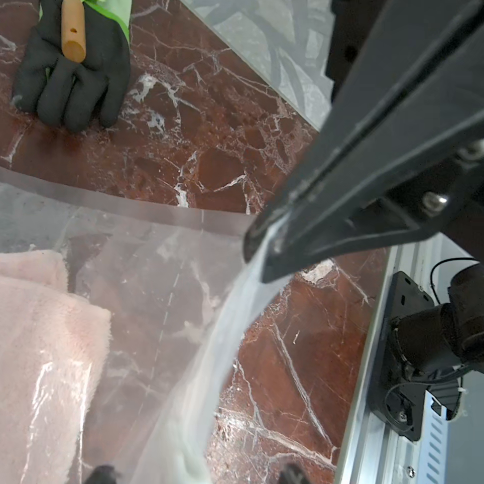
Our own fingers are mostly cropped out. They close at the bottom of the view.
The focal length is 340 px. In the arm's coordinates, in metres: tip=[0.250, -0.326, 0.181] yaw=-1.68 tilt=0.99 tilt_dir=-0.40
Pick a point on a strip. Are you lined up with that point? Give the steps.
Strip: at (218, 356)
Going straight down, the gripper lands at: (97, 472)
Offset right in the picture ≈ -0.001 m
Offset up in the picture ≈ 0.029 m
Picture right, in the arm's axes = (cos(yaw), sin(yaw)) = (cos(-1.68), sin(-1.68)) = (-0.109, -0.994)
Picture up, in the arm's axes = (-sin(yaw), cos(yaw)) = (0.994, -0.109)
Move = offset right * picture right + offset up * picture up = -0.001 * (-0.109, -0.994) + 0.029 * (0.994, -0.109) = (0.029, -0.002) m
New position = tip + move = (0.250, -0.326) + (0.029, -0.002) = (0.279, -0.328) m
Length of the move = sqrt(0.029^2 + (-0.002)^2) = 0.029 m
Lined up (within 0.02 m)? 0.029 >= 0.02, so no
